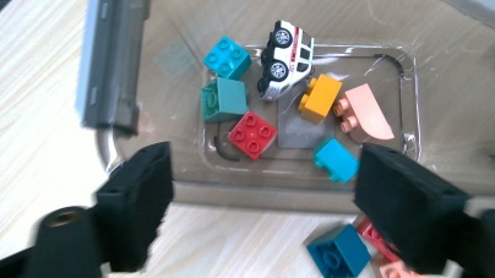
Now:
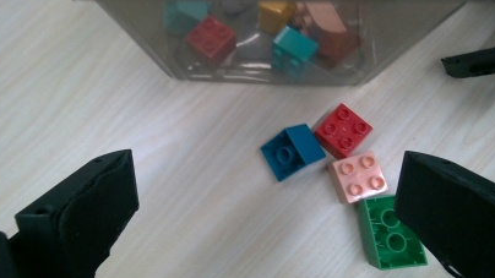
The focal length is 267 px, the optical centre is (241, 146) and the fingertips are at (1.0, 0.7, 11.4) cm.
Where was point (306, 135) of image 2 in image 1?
[352, 237]
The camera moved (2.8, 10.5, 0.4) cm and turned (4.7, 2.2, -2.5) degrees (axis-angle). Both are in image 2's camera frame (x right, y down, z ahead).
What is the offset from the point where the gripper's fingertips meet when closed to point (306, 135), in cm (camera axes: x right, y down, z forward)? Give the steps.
Match in image 1: (352, 237)
Lens distortion: small
With the camera's turn undone = (352, 237) rotated by (-4.7, -2.2, 2.5) degrees = (339, 265)
Disparity in y = 265 - 135 = 130 px
Pixels from centre = 265 - 146 = 119 px
Depth = (focal length × move down - pixels from centre × move ahead) / disparity = (267 × 10.5 - 119 × 0.4) / 130 = (2803.5 - 47.6) / 130 = 2755.9 / 130 = 21.2 cm
Right of the camera = (x - centre x) × depth / focal length = (306 - 241) × 21.2 / 267 = 5.2 cm
Down from the camera = (y - centre y) × depth / focal length = (135 - 146) × 21.2 / 267 = -0.9 cm
From the fingertips = (right, down, depth) - fingertips = (5.2, -0.9, 21.2) - (1.0, 0.7, 11.4) = (4.2, -1.6, 9.8) cm
Between the fingers? no
